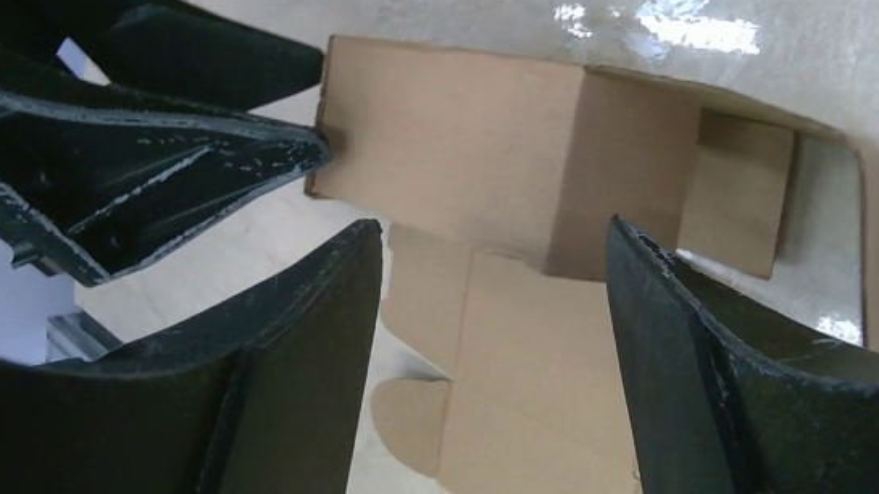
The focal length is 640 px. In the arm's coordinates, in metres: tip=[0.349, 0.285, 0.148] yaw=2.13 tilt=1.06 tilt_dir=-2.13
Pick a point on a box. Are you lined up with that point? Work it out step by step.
Box: pixel (500, 160)
Where the gripper would land, going straight down: (550, 224)
Error right in the image ≈ -0.017 m
Error up in the image ≈ 0.016 m
Image right, in the arm's axes = (cos(yaw), sin(yaw)) = (cos(2.13), sin(2.13)) = (-0.531, 0.848)
Image up, in the arm's axes = (-sin(yaw), cos(yaw)) = (-0.848, -0.531)
Move = error right × image right + error up × image up = -0.017 × (-0.531, 0.848) + 0.016 × (-0.848, -0.531) = (-0.005, -0.023) m
Target = tip + move = (0.349, 0.285) + (-0.005, -0.023) = (0.344, 0.262) m
Distance to move = √((-0.005)² + (-0.023)²) = 0.024 m
Lined up (within 0.02 m)? 0.024 ≥ 0.02, so no
